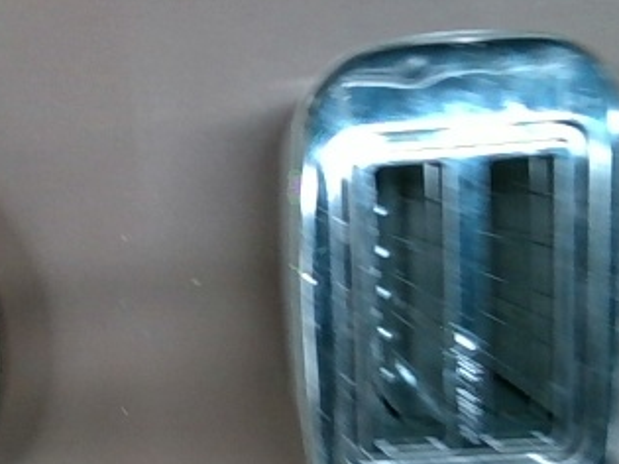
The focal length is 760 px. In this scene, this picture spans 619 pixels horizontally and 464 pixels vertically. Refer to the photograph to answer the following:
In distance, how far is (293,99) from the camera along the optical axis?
54.1 cm

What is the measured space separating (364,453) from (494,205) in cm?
15.8

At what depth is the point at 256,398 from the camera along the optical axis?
0.550 meters

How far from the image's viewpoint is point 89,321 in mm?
537

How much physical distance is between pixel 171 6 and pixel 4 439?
338 mm

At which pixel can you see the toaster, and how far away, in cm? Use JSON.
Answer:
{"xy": [462, 315], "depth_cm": 38.0}

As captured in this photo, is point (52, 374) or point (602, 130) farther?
point (52, 374)

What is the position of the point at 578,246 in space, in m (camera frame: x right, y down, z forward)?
(0.126, 0.008, 0.383)

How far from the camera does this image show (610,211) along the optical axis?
0.381m

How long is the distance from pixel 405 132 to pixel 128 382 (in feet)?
0.966

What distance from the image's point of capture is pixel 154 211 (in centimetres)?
53.6

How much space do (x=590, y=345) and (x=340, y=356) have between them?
122 mm

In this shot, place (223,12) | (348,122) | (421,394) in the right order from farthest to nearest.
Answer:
(223,12) > (421,394) > (348,122)

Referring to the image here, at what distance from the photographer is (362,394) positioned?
1.223 feet

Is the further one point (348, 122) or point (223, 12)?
point (223, 12)

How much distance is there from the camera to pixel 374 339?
376 millimetres

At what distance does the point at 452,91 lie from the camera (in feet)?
1.198

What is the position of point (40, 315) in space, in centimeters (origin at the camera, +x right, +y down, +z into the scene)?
(-19.7, 6.1, 53.4)
